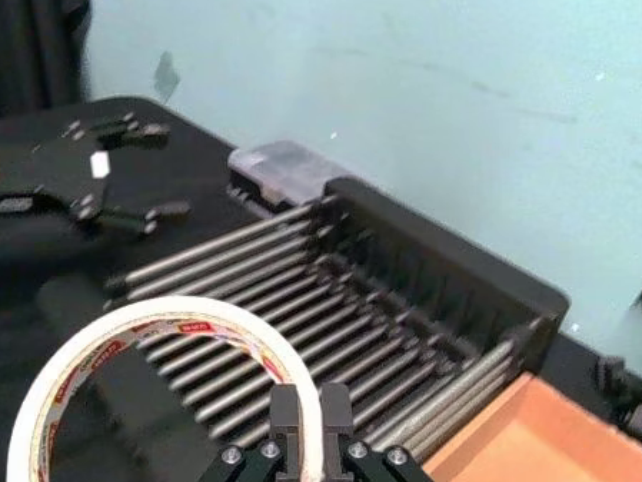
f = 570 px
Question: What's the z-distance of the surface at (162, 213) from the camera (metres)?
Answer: 0.377

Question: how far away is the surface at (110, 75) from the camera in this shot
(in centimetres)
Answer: 99.7

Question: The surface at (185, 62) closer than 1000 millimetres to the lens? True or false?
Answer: True.

